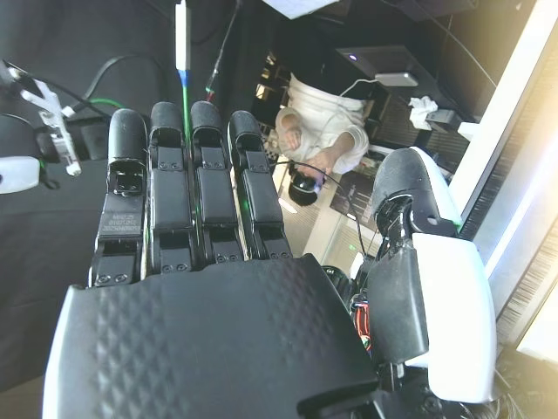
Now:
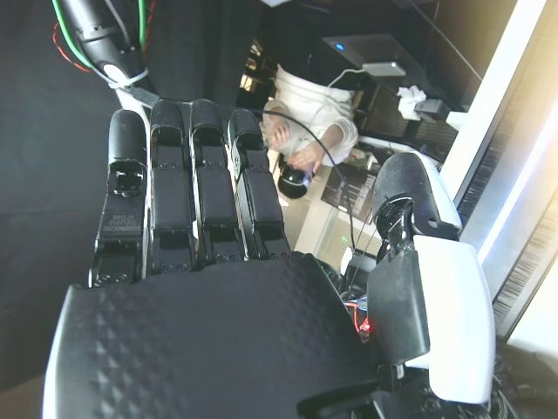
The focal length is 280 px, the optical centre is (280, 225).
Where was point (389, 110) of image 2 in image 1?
[400, 120]
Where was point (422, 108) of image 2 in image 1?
[433, 118]
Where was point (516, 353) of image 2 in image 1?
[526, 360]
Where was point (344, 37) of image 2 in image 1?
[358, 48]
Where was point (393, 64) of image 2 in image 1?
[406, 74]
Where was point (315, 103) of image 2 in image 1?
[327, 111]
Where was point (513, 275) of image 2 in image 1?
[523, 282]
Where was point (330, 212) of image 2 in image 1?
[338, 220]
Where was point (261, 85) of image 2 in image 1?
[274, 93]
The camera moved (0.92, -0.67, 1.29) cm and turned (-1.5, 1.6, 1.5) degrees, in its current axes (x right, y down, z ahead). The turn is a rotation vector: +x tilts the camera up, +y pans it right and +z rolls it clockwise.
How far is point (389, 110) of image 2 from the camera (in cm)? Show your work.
In image 1: (400, 120)
Lens distortion: small
With the camera's turn undone = (400, 120) rotated by (1.5, -1.6, -1.5) degrees = (389, 110)
Parallax in x = 389 - 389 = 0 px, too small to triangulate
Depth by eye ≈ 177.3 cm
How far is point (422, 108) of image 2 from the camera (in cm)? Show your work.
In image 1: (433, 118)
Lens distortion: small
With the camera's turn undone = (433, 118) rotated by (1.5, -1.6, -1.5) degrees = (422, 107)
Parallax in y = 107 - 108 = -1 px, too small to triangulate
Depth by eye ≈ 103.0 cm
